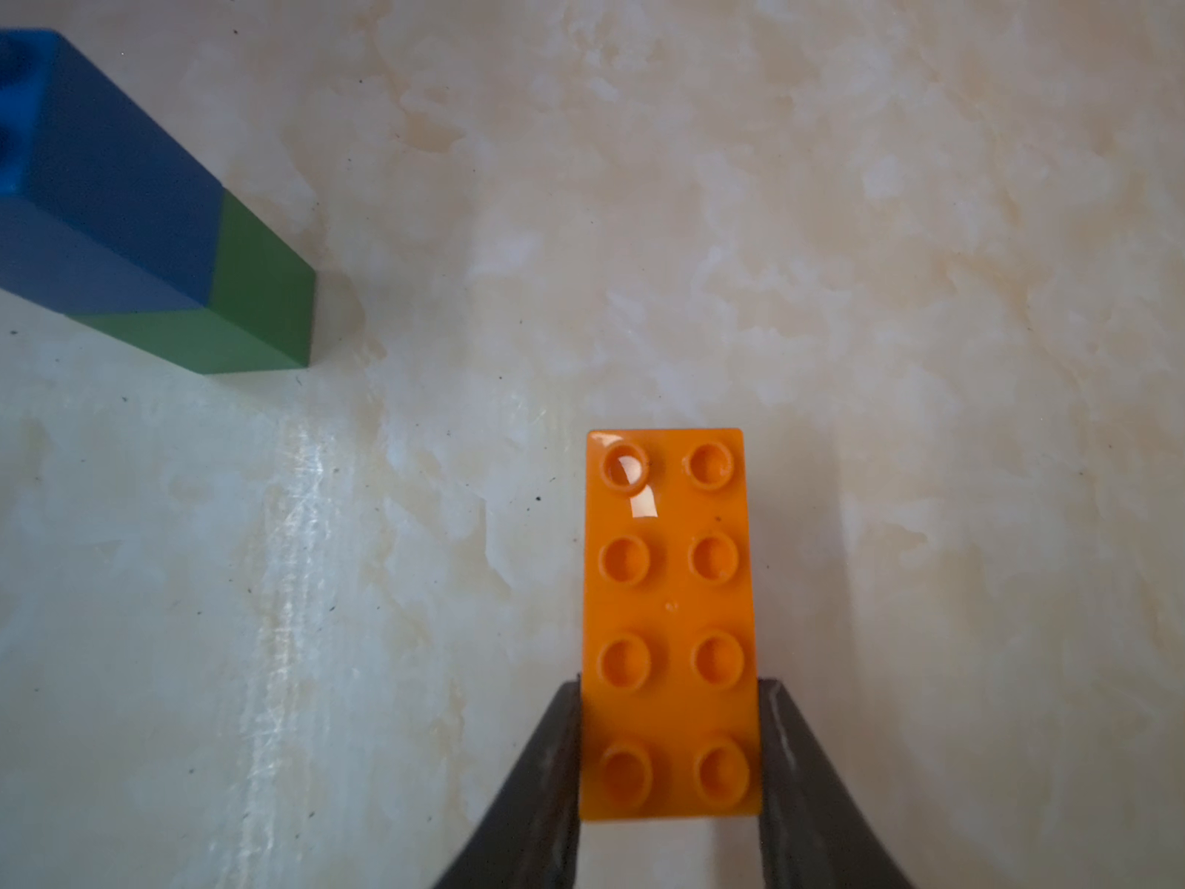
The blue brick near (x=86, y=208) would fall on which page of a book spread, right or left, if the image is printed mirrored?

right

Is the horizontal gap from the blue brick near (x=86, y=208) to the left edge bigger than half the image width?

no

